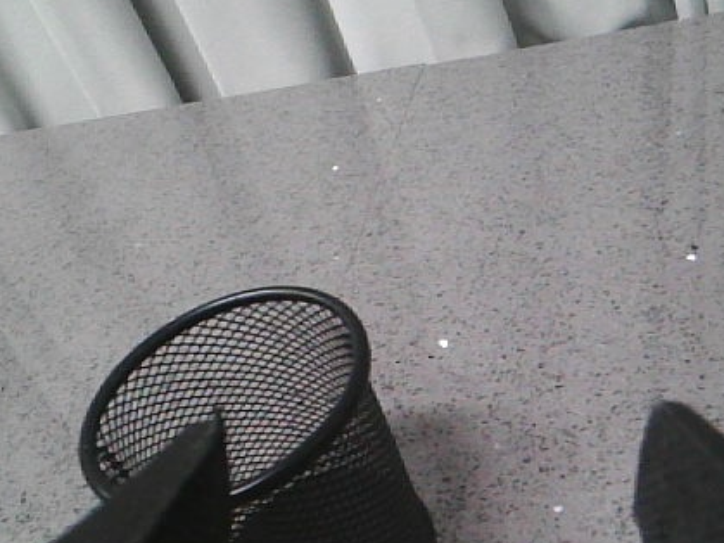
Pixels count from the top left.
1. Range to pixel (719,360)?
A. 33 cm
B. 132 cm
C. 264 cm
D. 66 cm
A
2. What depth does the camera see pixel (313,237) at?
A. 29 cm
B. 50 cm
B
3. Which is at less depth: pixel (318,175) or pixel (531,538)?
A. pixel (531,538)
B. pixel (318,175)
A
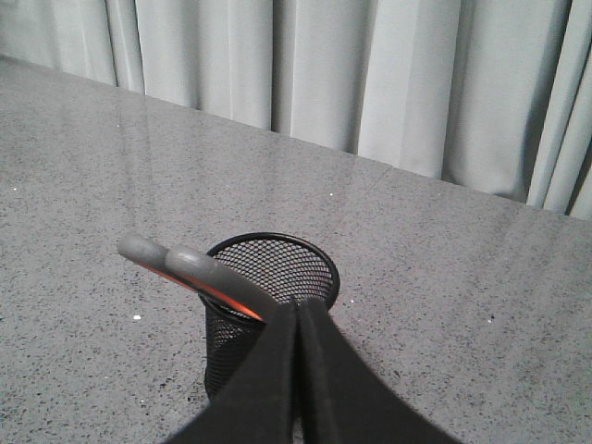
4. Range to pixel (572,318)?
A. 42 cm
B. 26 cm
A
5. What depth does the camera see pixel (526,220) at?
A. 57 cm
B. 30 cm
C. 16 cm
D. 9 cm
A
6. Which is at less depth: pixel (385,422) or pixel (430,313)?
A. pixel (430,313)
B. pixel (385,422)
B
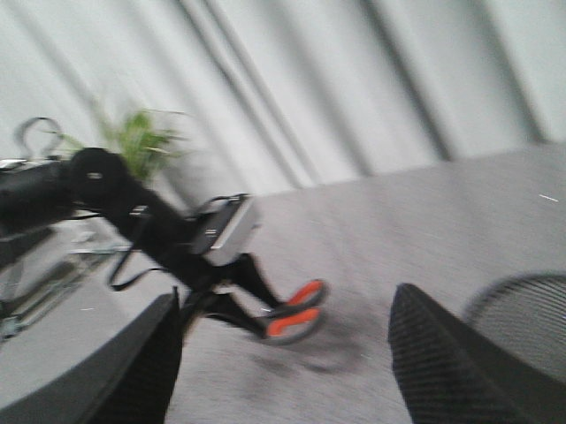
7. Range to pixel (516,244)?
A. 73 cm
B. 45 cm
B
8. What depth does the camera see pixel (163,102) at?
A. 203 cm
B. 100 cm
B
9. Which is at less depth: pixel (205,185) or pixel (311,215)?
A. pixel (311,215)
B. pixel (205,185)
A
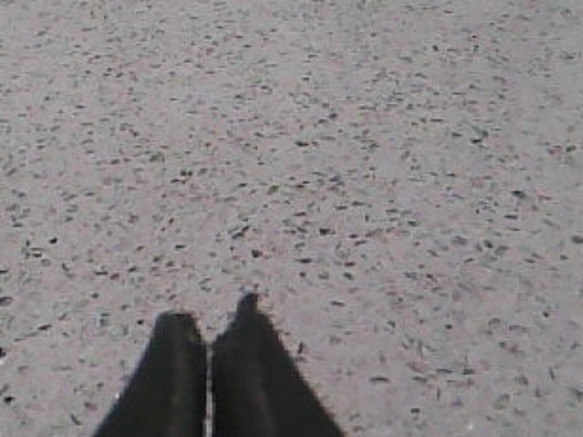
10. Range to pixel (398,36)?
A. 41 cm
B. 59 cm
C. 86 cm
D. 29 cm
D
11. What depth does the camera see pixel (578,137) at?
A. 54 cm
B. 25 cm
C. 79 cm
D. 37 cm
B
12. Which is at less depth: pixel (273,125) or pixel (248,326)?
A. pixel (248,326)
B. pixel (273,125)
A
